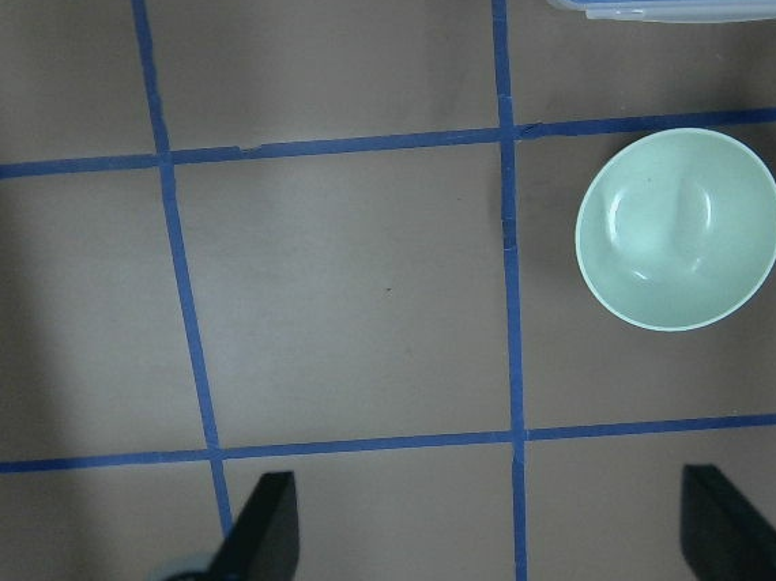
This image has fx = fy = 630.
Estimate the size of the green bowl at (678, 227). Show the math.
Actual size ~ 13.4 cm
Edge pixels: (604, 304), (754, 154)
Size in the image = sqrt((754 - 604)**2 + (304 - 154)**2) = 212 px
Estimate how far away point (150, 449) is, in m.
0.512
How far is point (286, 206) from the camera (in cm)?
46.2
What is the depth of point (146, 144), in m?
0.450
